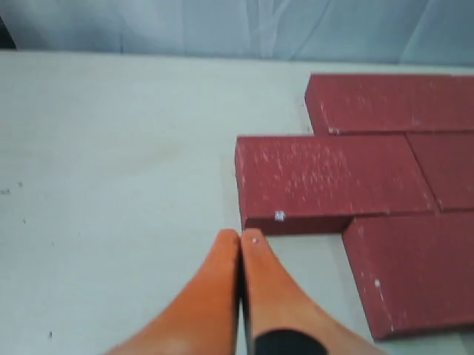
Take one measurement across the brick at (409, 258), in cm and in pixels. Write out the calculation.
Actual size ≈ 12.7 cm
Opposite edges: (407, 216), (414, 333)
Size in pixels = √((414 - 407)² + (333 - 216)²) = 117 px
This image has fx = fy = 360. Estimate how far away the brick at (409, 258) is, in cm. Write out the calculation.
Depth = focal length × actual size / size in pixels = 360 × 12.7 / 117 = 39.1 cm
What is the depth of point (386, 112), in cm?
53.3
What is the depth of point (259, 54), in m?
0.66
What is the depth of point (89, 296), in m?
0.40
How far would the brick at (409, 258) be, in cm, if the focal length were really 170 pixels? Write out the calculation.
Depth = focal length × actual size / size in pixels = 170 × 12.7 / 117 = 18.5 cm
